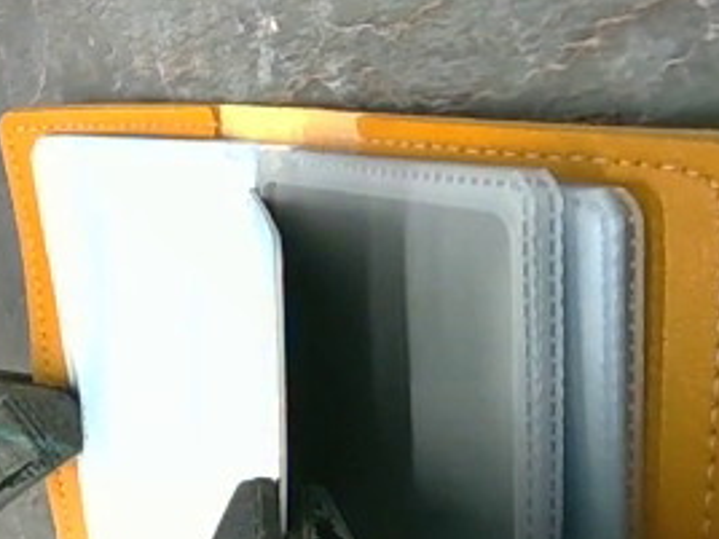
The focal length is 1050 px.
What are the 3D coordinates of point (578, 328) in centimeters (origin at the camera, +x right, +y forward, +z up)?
(2.1, 10.4, -0.6)

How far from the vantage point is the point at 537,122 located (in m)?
0.127

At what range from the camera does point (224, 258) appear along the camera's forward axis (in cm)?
16.0

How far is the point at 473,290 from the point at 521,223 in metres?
0.010

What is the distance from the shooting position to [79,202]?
19.3 cm

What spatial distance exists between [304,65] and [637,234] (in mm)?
71

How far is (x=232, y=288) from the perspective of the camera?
0.525 ft

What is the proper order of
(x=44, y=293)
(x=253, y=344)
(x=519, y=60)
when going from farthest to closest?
(x=44, y=293), (x=253, y=344), (x=519, y=60)

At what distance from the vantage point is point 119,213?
185mm

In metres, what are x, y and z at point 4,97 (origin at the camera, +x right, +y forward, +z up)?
(-0.081, 0.240, 0.039)

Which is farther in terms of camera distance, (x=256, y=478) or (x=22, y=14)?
(x=22, y=14)

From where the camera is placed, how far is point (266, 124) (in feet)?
0.533

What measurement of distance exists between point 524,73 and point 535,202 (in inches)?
1.16

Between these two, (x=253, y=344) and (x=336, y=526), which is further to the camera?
(x=253, y=344)

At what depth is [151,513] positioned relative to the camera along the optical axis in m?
0.192

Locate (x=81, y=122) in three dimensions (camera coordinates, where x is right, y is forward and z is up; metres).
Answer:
(-0.053, 0.203, 0.028)

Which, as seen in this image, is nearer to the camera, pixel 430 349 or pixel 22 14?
pixel 430 349

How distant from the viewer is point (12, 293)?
10.17 inches

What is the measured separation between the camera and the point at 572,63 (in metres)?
0.122

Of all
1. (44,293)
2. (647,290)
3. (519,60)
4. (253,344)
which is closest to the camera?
(647,290)

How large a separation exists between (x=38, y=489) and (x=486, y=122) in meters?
0.191

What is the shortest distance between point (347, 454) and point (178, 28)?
8.4 centimetres
